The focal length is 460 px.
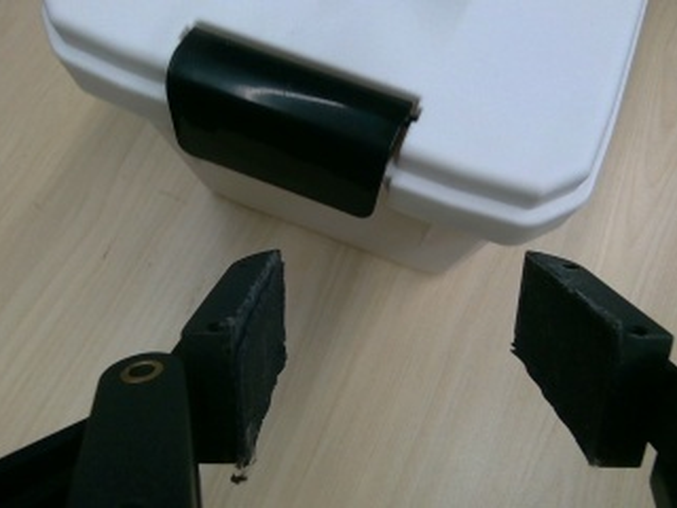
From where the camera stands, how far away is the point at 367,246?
254mm

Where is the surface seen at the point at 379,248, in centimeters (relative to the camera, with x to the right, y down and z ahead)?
(2.2, -0.3, 24.7)

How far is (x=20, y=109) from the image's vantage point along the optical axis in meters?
0.295

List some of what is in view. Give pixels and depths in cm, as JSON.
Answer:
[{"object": "black latch", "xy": [284, 138], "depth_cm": 13.1}]

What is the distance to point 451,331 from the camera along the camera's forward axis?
0.829ft

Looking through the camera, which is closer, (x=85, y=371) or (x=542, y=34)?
(x=542, y=34)

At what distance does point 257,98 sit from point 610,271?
0.230 metres

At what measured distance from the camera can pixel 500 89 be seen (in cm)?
12.9

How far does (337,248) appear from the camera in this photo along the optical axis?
0.266m

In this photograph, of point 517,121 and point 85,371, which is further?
point 85,371

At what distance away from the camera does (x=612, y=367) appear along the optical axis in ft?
0.227

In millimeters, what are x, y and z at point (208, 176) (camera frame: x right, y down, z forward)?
(-66, -39, 238)

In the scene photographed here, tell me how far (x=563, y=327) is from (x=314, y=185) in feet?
0.267

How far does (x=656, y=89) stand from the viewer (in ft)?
0.955

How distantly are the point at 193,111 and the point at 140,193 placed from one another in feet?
0.532

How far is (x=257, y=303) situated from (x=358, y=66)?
8.1 centimetres

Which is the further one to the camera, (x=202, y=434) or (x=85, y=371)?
(x=85, y=371)

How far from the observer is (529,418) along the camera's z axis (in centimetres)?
24.0
